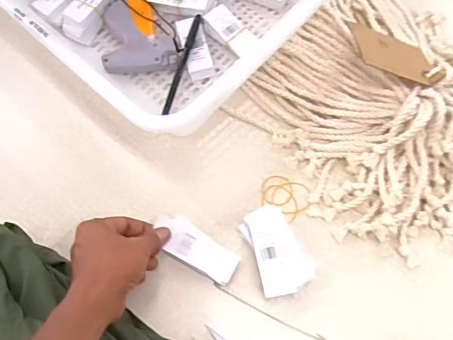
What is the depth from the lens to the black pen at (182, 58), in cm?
58.1
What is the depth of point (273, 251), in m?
0.47
